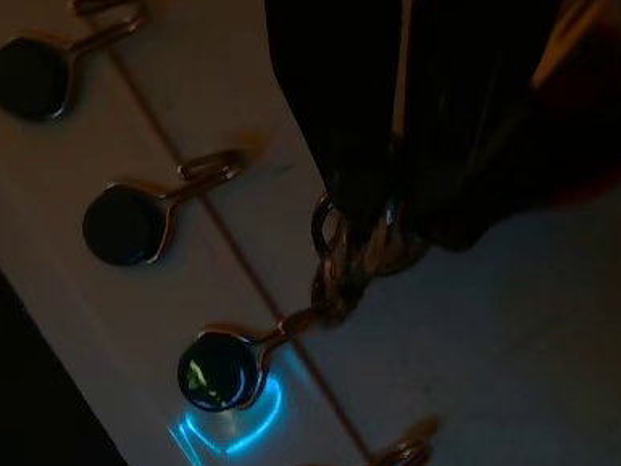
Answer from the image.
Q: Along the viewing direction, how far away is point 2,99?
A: 170 mm
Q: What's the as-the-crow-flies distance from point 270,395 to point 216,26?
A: 93 mm
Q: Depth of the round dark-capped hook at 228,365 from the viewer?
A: 161 mm
